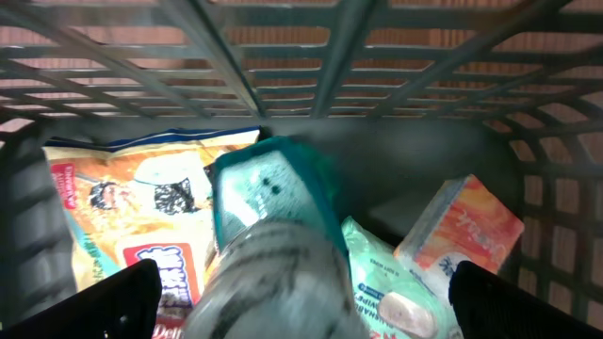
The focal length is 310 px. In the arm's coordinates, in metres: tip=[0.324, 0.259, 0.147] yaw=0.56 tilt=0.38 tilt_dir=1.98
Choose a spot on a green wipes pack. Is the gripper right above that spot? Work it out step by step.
Green wipes pack: at (400, 309)
Where the gripper would land: (291, 203)
Gap right in the picture ≈ 0.071 m
Gap up in the picture ≈ -0.066 m
Picture right, in the arm's axes = (cos(yaw), sin(yaw)) = (cos(0.56), sin(0.56)) = (0.847, 0.531)
Picture up, in the arm's axes = (-sin(yaw), cos(yaw)) = (-0.531, 0.847)
Move = gap right × picture right + gap up × picture up = 0.071 × (0.847, 0.531) + (-0.066) × (-0.531, 0.847) = (0.095, -0.018) m
Goal = tip + move = (0.324, 0.259) + (0.095, -0.018) = (0.419, 0.241) m
Distance to move = √(0.095² + (-0.018)²) = 0.097 m
Lined up (within 0.02 m)? 0.097 ≥ 0.02, so no
